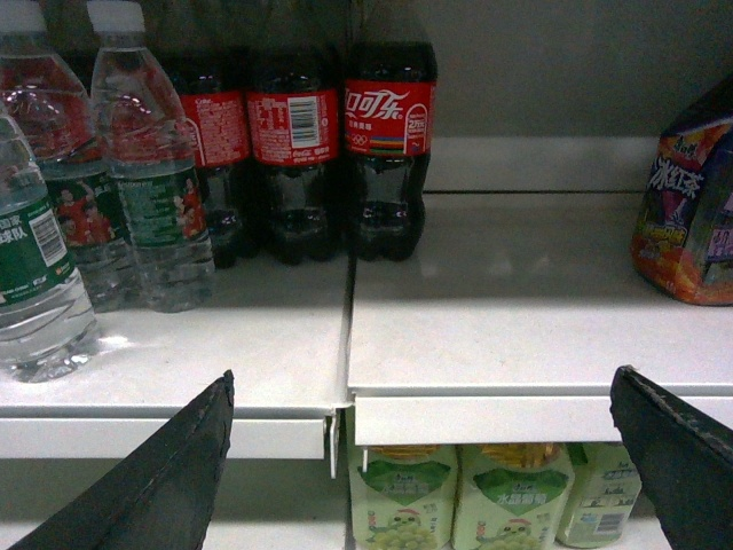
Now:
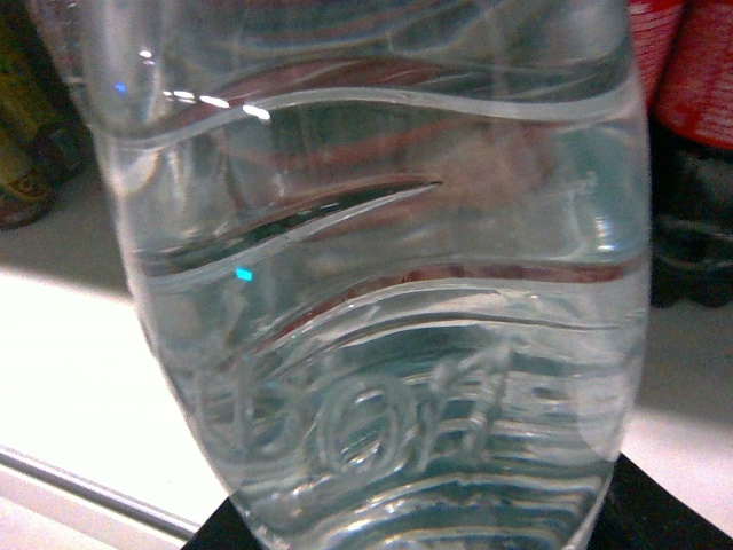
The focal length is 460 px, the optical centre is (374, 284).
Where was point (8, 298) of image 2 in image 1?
out of view
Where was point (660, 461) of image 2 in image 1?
[277, 319]
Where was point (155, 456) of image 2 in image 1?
out of view
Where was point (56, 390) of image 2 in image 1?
out of view
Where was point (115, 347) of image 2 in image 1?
out of view
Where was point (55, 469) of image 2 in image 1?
out of view
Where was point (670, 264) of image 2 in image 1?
[288, 223]
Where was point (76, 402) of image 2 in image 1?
out of view
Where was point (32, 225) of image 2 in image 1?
out of view
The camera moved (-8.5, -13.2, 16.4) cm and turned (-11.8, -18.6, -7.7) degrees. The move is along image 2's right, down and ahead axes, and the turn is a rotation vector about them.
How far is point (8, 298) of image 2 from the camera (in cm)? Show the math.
Match in image 1: out of view, so can't triangulate
Depth by eye: about 33.0 cm
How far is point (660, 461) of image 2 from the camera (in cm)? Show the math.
Match in image 1: (277, 319)
Lens distortion: small
Corrected for the turn = (277, 319) rotated by (11.8, 18.6, 7.7) degrees = (431, 220)
Parallax in y = 220 - 461 = -241 px
Pixels from centre = 220 - 284 = -64 px
Depth = (focal length * move down - pixels from centre * move ahead) / parallax = (460 * (-13.2) - (-64) * 16.4) / (-241) = (-6072 - (-1049.6)) / (-241) = -5022.4 / (-241) = 20.8 cm
